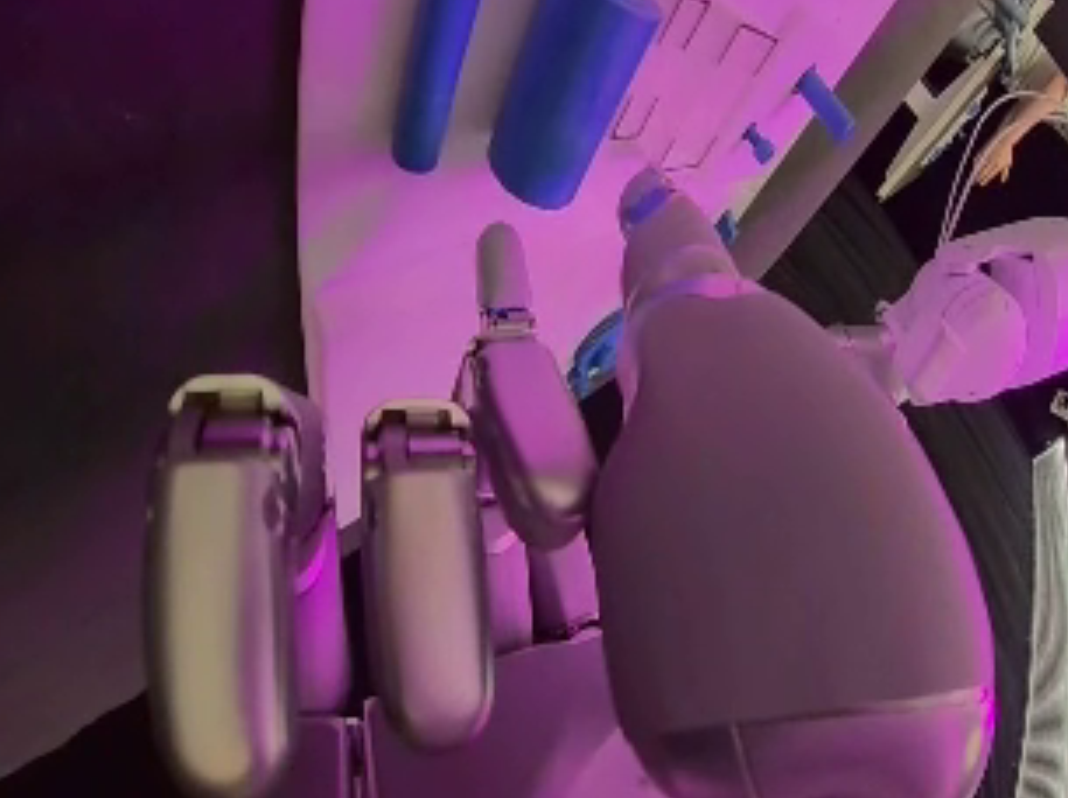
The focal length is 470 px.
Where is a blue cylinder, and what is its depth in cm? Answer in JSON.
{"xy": [590, 29], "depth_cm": 11.2}
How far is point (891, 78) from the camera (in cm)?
44.9
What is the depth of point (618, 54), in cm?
11.7
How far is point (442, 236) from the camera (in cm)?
17.3
